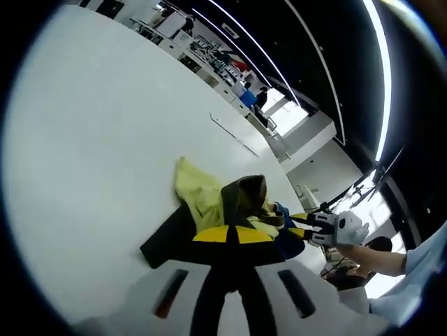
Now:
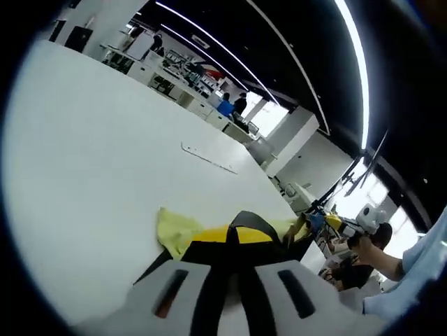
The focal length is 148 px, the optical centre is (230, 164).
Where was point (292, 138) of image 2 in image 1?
[308, 141]
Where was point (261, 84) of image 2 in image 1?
[285, 82]
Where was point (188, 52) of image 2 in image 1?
[216, 40]
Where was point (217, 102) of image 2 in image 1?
[240, 91]
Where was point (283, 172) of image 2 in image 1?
[293, 173]
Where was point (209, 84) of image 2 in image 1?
[234, 74]
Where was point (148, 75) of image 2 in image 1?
[176, 54]
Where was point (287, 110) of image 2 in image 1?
[307, 113]
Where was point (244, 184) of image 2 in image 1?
[263, 167]
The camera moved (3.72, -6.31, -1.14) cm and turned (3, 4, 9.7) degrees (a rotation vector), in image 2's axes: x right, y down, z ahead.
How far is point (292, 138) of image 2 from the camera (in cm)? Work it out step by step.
In image 1: (308, 141)
Lens distortion: too large to triangulate
Estimated depth ≈ 417.6 cm
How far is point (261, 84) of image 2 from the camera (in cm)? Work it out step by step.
In image 1: (285, 82)
Lens distortion: too large to triangulate
Estimated depth ≈ 513.9 cm
